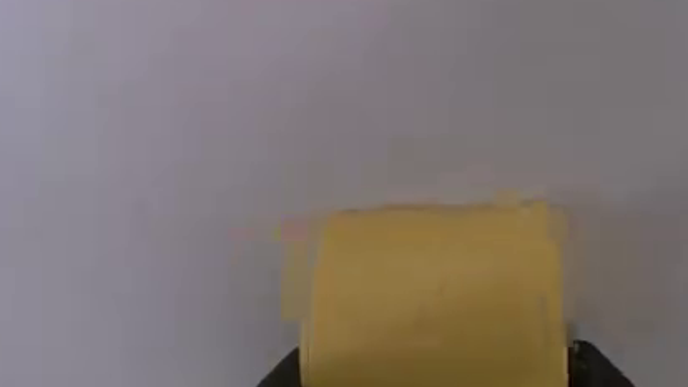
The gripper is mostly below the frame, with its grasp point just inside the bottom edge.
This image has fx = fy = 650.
Check whether the yellow block at (437, 309) sits less than 6 cm away from the jaw tips.

Yes

